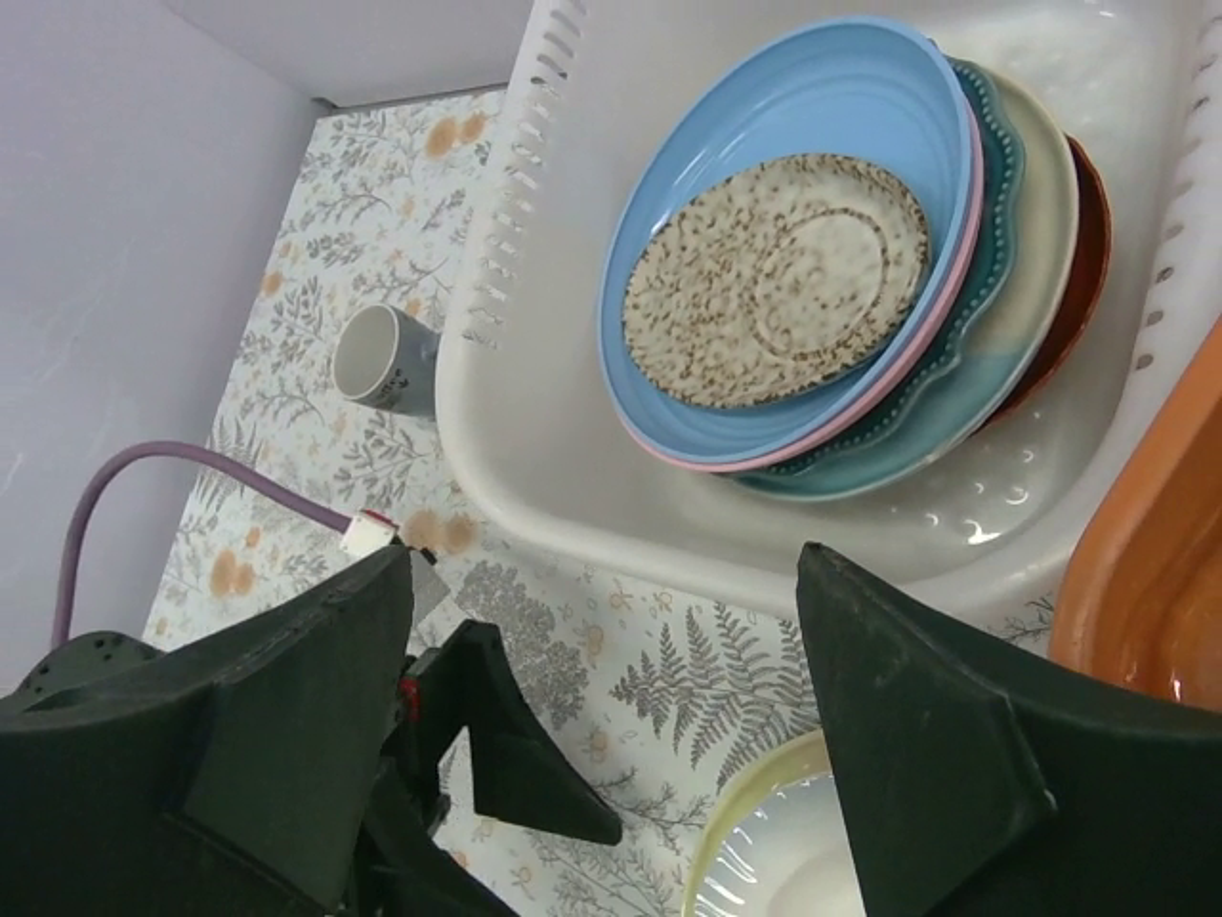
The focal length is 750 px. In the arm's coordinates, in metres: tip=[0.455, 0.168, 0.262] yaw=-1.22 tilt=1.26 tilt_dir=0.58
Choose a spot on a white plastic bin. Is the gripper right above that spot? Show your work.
White plastic bin: at (978, 533)
Where the gripper would land: (920, 644)
Offset right in the image ≈ 0.031 m
Offset up in the image ≈ 0.046 m
Image right, in the arm's axes = (cos(yaw), sin(yaw)) = (cos(-1.22), sin(-1.22)) = (0.344, -0.939)
Image up, in the arm's axes = (-sin(yaw), cos(yaw)) = (0.939, 0.344)
Move = offset right × image right + offset up × image up = 0.031 × (0.344, -0.939) + 0.046 × (0.939, 0.344) = (0.054, -0.013) m
New position = tip + move = (0.455, 0.168) + (0.054, -0.013) = (0.509, 0.155) m
Distance to move = √(0.054² + (-0.013)²) = 0.056 m
Lined up (within 0.02 m)? 0.056 ≥ 0.02, so no
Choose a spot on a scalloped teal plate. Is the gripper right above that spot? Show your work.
Scalloped teal plate: at (990, 268)
Where the gripper would land: (920, 644)
Offset right in the image ≈ 0.062 m
Offset up in the image ≈ 0.123 m
Image right, in the arm's axes = (cos(yaw), sin(yaw)) = (cos(-1.22), sin(-1.22)) = (0.344, -0.939)
Image up, in the arm's axes = (-sin(yaw), cos(yaw)) = (0.939, 0.344)
Move = offset right × image right + offset up × image up = 0.062 × (0.344, -0.939) + 0.123 × (0.939, 0.344) = (0.137, -0.016) m
New position = tip + move = (0.455, 0.168) + (0.137, -0.016) = (0.592, 0.152) m
Distance to move = √(0.137² + (-0.016)²) = 0.138 m
Lined up (within 0.02 m)? 0.138 ≥ 0.02, so no
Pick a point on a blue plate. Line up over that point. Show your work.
Blue plate: at (863, 86)
Where the gripper would land: (920, 644)
Offset right in the image ≈ 0.029 m, after correcting for the viewing angle (in raw pixels, the point is left of the landing spot)
Offset up in the image ≈ 0.222 m
Image right, in the arm's axes = (cos(yaw), sin(yaw)) = (cos(-1.22), sin(-1.22)) = (0.344, -0.939)
Image up, in the arm's axes = (-sin(yaw), cos(yaw)) = (0.939, 0.344)
Move = offset right × image right + offset up × image up = 0.029 × (0.344, -0.939) + 0.222 × (0.939, 0.344) = (0.218, 0.049) m
New position = tip + move = (0.455, 0.168) + (0.218, 0.049) = (0.673, 0.217) m
Distance to move = √(0.218² + 0.049²) = 0.223 m
Lined up before moving (within 0.02 m)? 0.223 ≥ 0.02, so no
